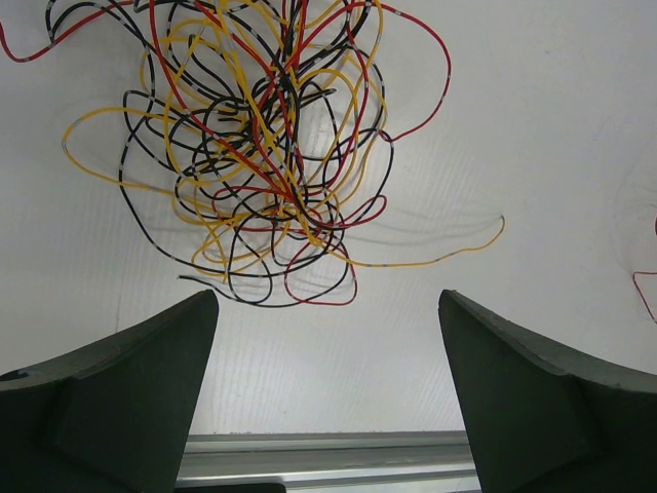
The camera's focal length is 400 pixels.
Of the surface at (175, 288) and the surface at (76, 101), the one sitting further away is the surface at (175, 288).
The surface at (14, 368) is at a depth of 8.8 inches.
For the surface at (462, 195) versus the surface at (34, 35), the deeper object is the surface at (462, 195).
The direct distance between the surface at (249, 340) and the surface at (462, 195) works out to 6.7 inches.
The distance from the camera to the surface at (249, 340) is 10.3 inches.
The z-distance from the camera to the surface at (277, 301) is 10.1 inches.
